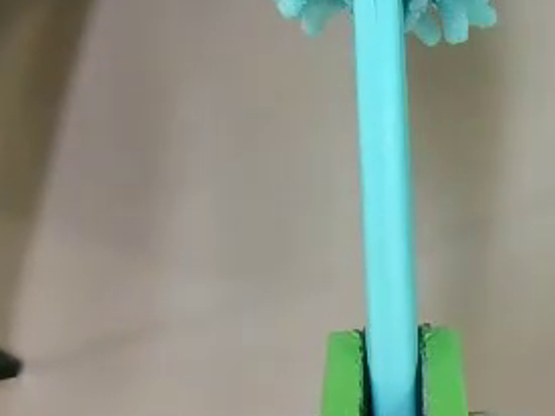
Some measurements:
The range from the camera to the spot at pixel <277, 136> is 43.3cm.
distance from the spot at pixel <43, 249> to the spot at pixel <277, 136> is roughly 17.2cm
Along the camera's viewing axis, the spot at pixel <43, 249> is 46.5cm out.
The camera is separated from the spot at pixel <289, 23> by 43.9cm.
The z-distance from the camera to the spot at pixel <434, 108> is 41.1cm.
